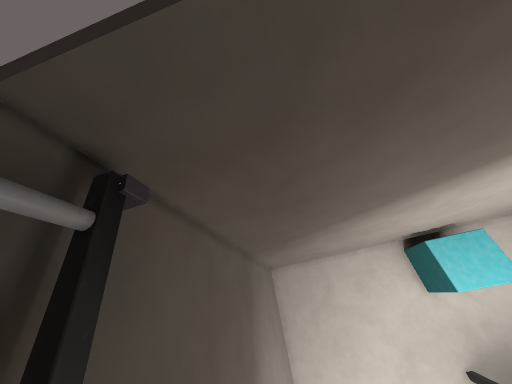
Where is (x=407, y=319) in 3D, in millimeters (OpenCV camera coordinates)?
(1603, 1349, 1929)

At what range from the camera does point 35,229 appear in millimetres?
304

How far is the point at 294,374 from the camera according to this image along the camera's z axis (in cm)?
194.3

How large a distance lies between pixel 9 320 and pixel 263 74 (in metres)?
0.54

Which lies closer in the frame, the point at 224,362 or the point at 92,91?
the point at 92,91

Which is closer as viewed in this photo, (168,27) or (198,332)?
(168,27)

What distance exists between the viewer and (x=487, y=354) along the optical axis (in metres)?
1.69

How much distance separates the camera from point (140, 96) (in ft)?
1.10

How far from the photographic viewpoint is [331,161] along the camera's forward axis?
2.005ft

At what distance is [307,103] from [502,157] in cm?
106.0

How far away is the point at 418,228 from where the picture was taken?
6.062 feet

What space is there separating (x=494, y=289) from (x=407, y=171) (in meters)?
2.39

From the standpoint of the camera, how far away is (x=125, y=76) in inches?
12.01

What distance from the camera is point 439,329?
1838 millimetres

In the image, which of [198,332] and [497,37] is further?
[198,332]

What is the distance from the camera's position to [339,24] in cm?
29.6

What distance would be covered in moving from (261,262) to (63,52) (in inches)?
76.50

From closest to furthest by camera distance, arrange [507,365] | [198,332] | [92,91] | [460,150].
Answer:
1. [92,91]
2. [198,332]
3. [460,150]
4. [507,365]

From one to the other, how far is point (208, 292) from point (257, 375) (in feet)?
2.31

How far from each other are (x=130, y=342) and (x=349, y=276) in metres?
2.42

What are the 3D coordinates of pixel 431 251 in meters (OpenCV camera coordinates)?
(1.701, 0.577, 1.767)

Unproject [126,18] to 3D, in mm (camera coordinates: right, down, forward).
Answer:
(-194, -260, 274)

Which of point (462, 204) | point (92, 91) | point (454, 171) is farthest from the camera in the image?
point (462, 204)
